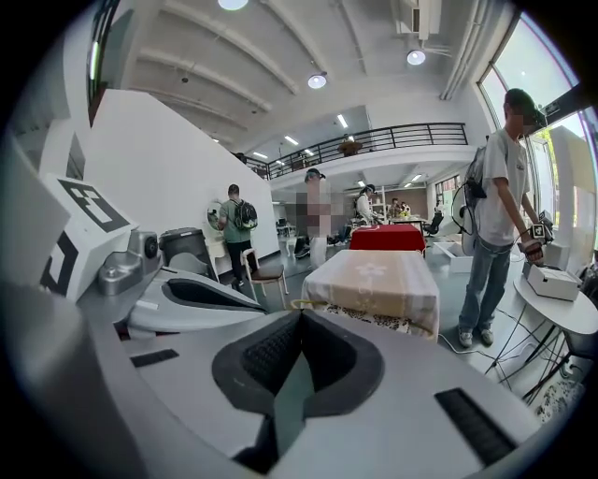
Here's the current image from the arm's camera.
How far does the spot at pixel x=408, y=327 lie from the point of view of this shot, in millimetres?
478 millimetres.
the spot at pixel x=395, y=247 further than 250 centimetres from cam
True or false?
False.
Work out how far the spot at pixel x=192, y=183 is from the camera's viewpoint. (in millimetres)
2057 millimetres.
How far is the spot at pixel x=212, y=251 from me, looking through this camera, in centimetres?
205.4 centimetres.
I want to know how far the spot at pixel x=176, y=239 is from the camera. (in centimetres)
126.8 centimetres.
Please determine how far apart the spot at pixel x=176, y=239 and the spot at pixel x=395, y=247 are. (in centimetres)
234.3 centimetres.
